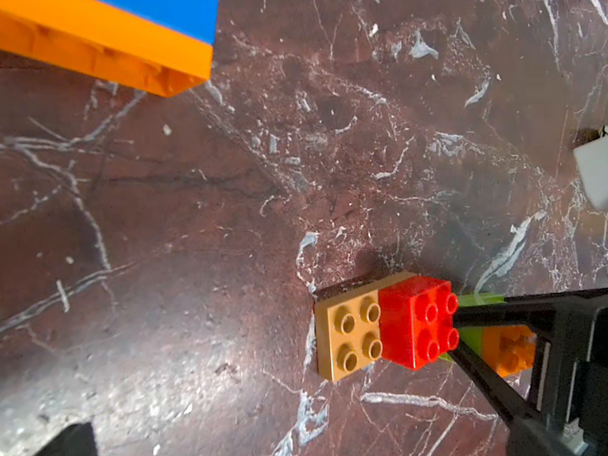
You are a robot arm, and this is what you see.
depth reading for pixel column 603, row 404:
0.17 metres
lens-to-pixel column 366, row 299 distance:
0.20 metres
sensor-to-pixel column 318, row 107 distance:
0.19 metres
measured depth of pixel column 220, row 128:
0.16 metres
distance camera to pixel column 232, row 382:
0.17 metres
